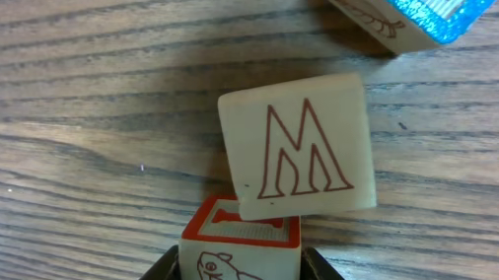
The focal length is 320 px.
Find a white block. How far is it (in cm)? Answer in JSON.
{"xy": [296, 129], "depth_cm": 6.7}
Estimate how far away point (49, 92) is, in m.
0.108
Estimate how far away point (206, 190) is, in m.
0.106
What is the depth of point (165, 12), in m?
0.096
